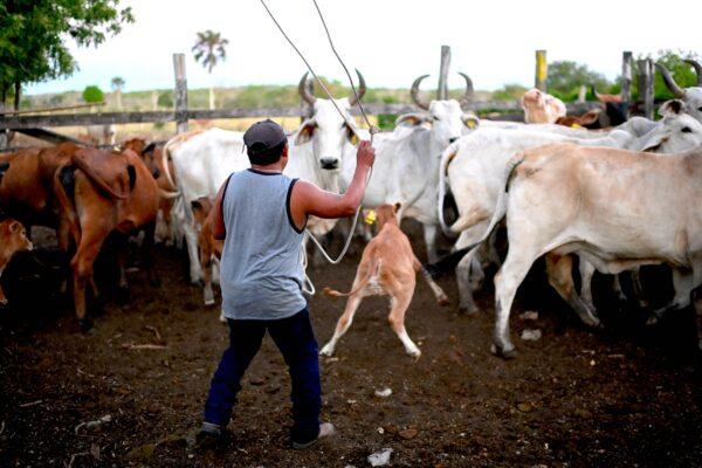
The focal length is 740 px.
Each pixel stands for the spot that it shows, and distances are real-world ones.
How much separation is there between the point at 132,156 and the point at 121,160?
0.70m

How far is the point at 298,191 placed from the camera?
13.4 feet

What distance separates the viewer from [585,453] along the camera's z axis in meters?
4.59

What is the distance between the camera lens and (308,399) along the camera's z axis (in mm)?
4465

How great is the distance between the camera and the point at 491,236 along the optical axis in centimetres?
820

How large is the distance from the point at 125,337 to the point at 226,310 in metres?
3.15

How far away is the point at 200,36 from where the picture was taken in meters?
69.9

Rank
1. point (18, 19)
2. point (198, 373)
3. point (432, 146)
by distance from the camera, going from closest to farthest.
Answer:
point (198, 373), point (432, 146), point (18, 19)

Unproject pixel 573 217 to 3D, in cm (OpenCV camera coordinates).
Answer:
(186, -14, 617)

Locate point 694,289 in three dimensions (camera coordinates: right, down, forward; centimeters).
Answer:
(288, 47, 619)

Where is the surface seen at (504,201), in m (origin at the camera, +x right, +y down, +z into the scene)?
(1.39, -0.29, 6.67)

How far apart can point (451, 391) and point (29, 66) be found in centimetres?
1028

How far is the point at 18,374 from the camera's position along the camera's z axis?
239 inches

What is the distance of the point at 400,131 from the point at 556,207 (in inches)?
147

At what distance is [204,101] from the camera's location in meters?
65.0

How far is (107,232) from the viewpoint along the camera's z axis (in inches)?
290

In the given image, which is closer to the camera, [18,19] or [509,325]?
[509,325]

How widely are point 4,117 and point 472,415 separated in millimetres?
9558

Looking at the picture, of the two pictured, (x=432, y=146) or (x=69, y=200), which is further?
(x=432, y=146)

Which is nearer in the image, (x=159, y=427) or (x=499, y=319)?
(x=159, y=427)

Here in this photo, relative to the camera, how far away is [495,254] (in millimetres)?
8734

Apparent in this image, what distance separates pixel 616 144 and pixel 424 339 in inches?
116

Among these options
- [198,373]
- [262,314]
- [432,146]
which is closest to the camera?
[262,314]
